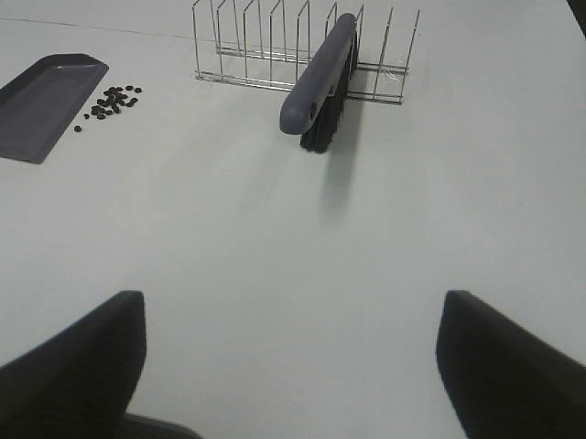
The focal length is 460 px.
Along the viewing direction, how far away is point (x=92, y=391)?
Answer:
3.5 in
Find the distance between point (x=103, y=190) and the camera.
Answer:
19.9 in
What's the additional depth of point (x=273, y=127) compared with point (x=530, y=283)?
Answer:
6.4 in
So how far away from us is point (x=506, y=220) in this picture?
Answer:
18.9 in
What is the distance between the camera and point (x=31, y=166)?
Answer:
20.8 in
